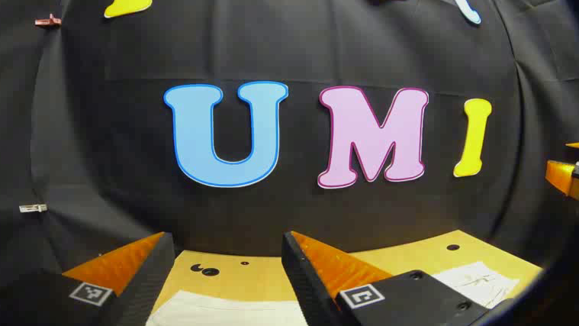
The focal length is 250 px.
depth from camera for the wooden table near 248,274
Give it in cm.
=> 72.9 cm
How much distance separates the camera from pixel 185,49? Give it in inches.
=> 21.6 in
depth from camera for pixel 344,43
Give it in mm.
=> 625 mm
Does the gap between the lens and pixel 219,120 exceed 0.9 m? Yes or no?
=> No
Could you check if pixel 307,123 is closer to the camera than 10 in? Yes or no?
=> No
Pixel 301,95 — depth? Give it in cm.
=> 65.5 cm
